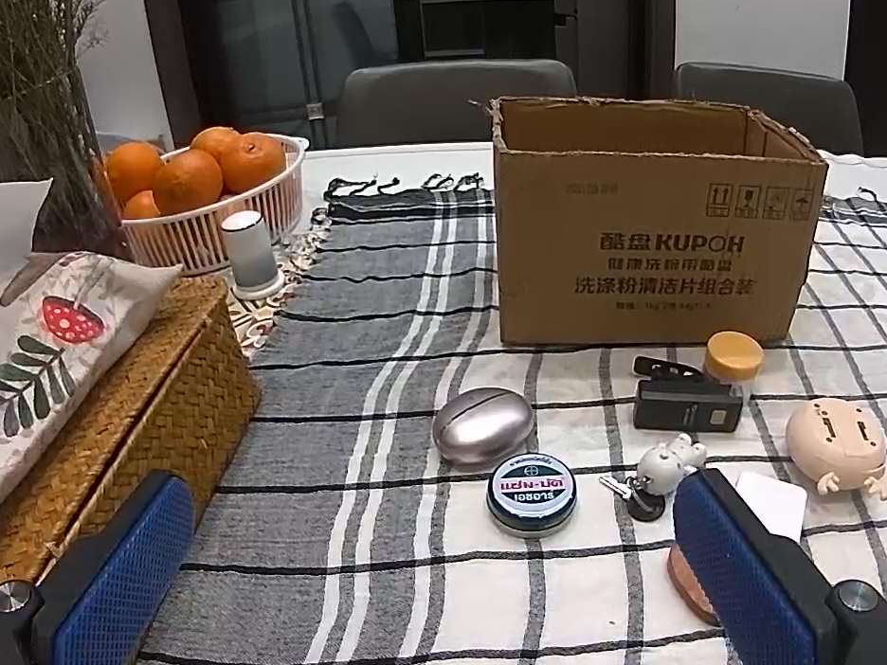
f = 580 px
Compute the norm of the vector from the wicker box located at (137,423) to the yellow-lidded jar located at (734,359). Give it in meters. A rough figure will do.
About 0.35 meters.
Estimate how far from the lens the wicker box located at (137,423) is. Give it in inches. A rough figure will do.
About 10 inches.
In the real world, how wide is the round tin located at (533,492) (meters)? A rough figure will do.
About 0.05 meters.
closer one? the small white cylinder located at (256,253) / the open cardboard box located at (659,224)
The open cardboard box.
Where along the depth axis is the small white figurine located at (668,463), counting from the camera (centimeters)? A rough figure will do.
About 29 centimeters.
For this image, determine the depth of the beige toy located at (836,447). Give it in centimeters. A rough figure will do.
About 27 centimeters.
